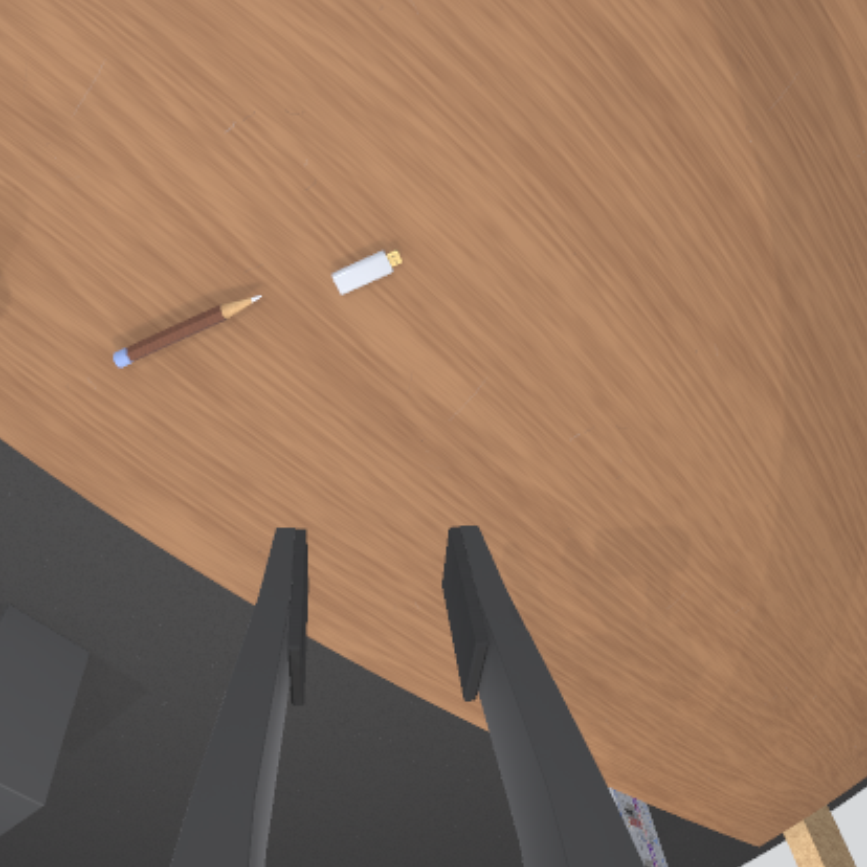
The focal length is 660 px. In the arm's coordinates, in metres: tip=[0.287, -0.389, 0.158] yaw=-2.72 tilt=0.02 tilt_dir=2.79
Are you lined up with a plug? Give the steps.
Plug: pixel (365, 271)
Going straight down, the gripper lands at: (341, 253)
Offset right in the picture ≈ 0.012 m
Offset up in the picture ≈ -0.009 m
Picture right, in the arm's axes = (cos(yaw), sin(yaw)) = (cos(-2.72), sin(-2.72)) = (-0.912, -0.409)
Picture up, in the arm's axes = (-sin(yaw), cos(yaw)) = (0.409, -0.912)
Move = offset right * picture right + offset up * picture up = 0.012 * (-0.912, -0.409) + (-0.009) * (0.409, -0.912) = (-0.015, 0.003) m
New position = tip + move = (0.287, -0.389) + (-0.015, 0.003) = (0.272, -0.386) m
Length of the move = sqrt((-0.015)^2 + 0.003^2) = 0.015 m
Lined up (within 0.02 m)? 0.015 < 0.02, so yes
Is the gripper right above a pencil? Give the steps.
Pencil: pixel (181, 331)
Going straight down, the gripper lands at: (341, 253)
Offset right in the picture ≈ -0.094 m
Offset up in the picture ≈ -0.042 m
Picture right, in the arm's axes = (cos(yaw), sin(yaw)) = (cos(-2.72), sin(-2.72)) = (-0.912, -0.409)
Picture up, in the arm's axes = (-sin(yaw), cos(yaw)) = (0.409, -0.912)
Move = offset right * picture right + offset up * picture up = -0.094 * (-0.912, -0.409) + (-0.042) * (0.409, -0.912) = (0.069, 0.077) m
New position = tip + move = (0.287, -0.389) + (0.069, 0.077) = (0.356, -0.312) m
Length of the move = sqrt(0.069^2 + 0.077^2) = 0.103 m
Lined up (within 0.02 m)? 0.103 >= 0.02, so no
